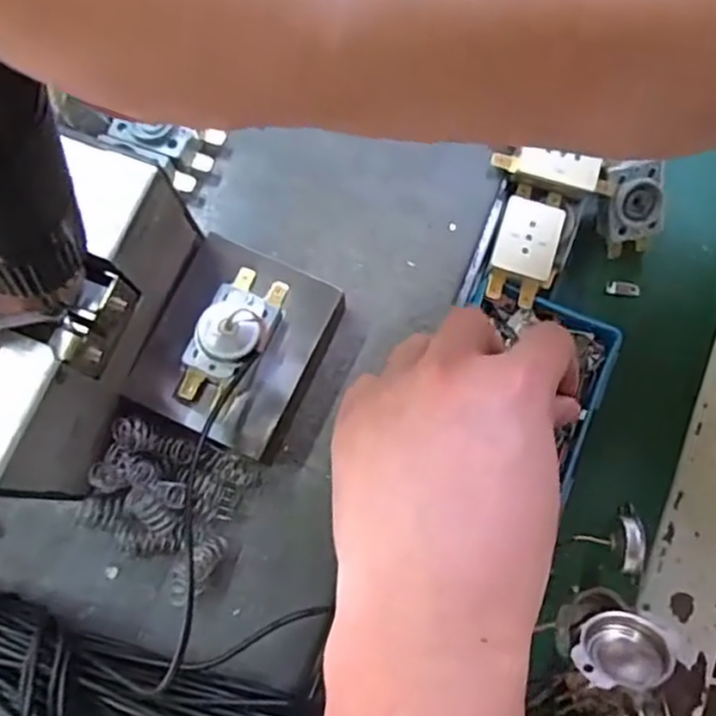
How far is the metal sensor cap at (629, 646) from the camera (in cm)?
22.0
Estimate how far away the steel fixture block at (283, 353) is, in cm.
29.8
